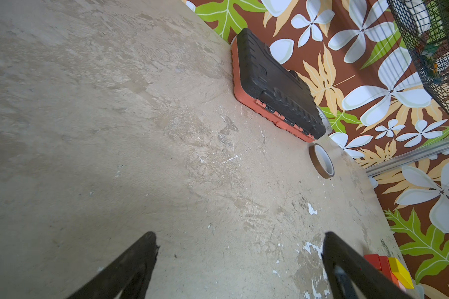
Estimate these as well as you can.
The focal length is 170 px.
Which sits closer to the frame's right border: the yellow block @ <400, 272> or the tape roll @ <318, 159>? The yellow block
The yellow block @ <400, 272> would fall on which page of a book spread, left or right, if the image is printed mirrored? Left
